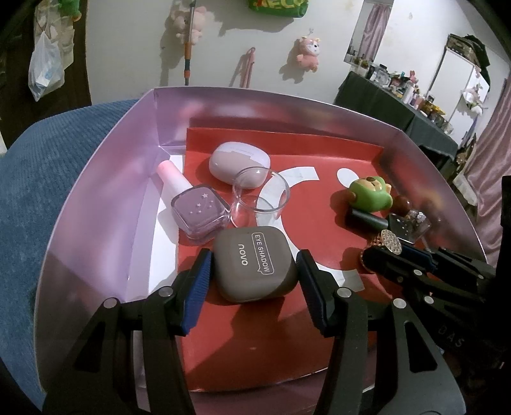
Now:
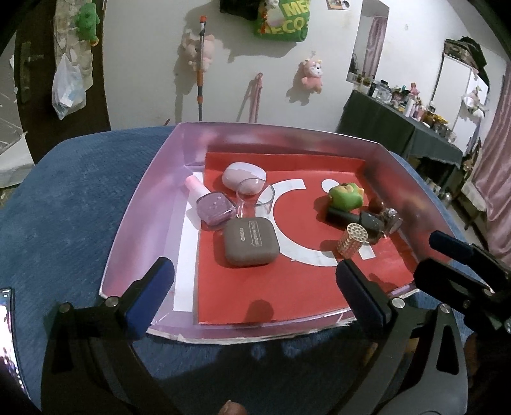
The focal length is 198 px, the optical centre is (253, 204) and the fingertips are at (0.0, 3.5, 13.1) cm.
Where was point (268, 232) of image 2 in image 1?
[281, 251]
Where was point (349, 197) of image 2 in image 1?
[377, 196]
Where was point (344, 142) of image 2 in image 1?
[360, 123]
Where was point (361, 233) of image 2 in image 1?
[397, 245]
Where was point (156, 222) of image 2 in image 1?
[120, 230]
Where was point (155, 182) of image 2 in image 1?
[117, 169]
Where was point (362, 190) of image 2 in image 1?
[389, 186]
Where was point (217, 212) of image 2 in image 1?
[203, 220]
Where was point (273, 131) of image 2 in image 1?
[277, 102]
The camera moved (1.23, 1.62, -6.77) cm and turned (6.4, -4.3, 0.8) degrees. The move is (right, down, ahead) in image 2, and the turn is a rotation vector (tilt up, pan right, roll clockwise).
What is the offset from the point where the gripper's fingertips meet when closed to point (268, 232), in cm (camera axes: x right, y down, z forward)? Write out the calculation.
Same point in image 1: (281, 251)
Lens distortion: small
Corrected for the turn = (281, 251) rotated by (-6.4, 4.3, -0.8) degrees = (298, 275)
Disparity in y = 275 − 232 = 43 px
Pixels from centre = 275 − 204 = 71 px
Depth = (focal length × move down − pixels from centre × move ahead) / disparity = (198 × 1.62 − 71 × (-6.77)) / 43 = (320.76 − (-480.67)) / 43 = 801.43 / 43 = 18.6 cm
Right of the camera = (x − centre x) × depth / focal length = (268 − 253) × 18.6 / 198 = 1.4 cm
Down from the camera = (y − centre y) × depth / focal length = (232 − 204) × 18.6 / 198 = 2.6 cm
From the fingertips = (right, down, depth) − fingertips = (1.4, 2.6, 18.6) − (0.0, 3.5, 13.1) = (1.4, -0.9, 5.5) cm
Between the fingers? no
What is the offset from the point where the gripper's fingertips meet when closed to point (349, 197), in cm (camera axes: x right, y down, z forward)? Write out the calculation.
Same point in image 1: (377, 196)
Lens distortion: too large to triangulate
Depth by eye ≈ 21.7 cm
Right of the camera ≈ 11.5 cm
Down from the camera ≈ -0.8 cm
From the fingertips = (right, down, depth) − fingertips = (11.5, -0.8, 21.7) − (0.0, 3.5, 13.1) = (11.5, -4.3, 8.6) cm
Between the fingers? no
